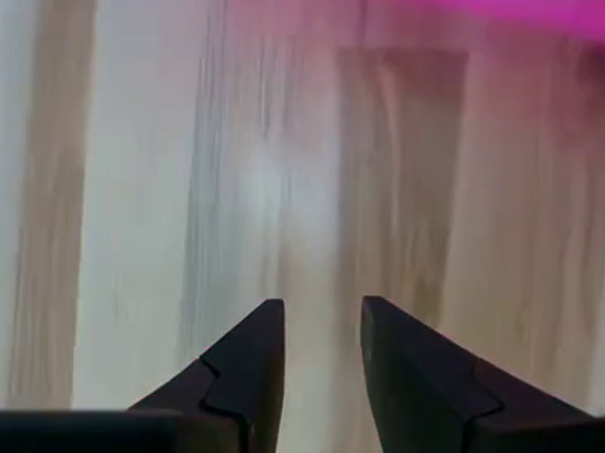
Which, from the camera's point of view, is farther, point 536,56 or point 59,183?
point 59,183

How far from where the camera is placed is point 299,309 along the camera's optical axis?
0.164 metres

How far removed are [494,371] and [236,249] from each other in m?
0.111

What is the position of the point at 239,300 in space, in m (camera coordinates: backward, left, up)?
(-0.169, 0.022, -0.026)

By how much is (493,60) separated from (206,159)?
3.83 inches

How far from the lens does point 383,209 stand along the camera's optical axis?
0.158 m

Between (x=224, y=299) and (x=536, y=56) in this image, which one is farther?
(x=224, y=299)

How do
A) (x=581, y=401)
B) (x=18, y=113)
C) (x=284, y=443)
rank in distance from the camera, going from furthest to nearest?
(x=18, y=113) → (x=284, y=443) → (x=581, y=401)

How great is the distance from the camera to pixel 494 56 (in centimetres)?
15.0

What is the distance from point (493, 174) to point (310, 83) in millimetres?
65

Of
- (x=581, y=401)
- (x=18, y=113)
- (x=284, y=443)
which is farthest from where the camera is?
(x=18, y=113)

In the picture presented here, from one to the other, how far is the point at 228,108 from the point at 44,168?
0.080 meters

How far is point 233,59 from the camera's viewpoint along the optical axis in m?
0.168

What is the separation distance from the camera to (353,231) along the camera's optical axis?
0.160 m

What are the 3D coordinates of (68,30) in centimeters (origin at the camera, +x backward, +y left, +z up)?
(-18.2, 9.0, 7.5)

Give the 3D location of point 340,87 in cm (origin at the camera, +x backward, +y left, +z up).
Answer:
(-16.0, -1.2, 4.5)

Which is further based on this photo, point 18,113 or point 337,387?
point 18,113

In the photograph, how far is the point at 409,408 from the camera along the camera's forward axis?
76 mm

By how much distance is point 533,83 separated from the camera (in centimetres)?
14.8

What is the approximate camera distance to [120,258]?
179 mm

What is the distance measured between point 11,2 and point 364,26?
0.141 meters

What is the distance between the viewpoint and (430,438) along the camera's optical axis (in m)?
0.069

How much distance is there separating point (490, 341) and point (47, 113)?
0.588 feet
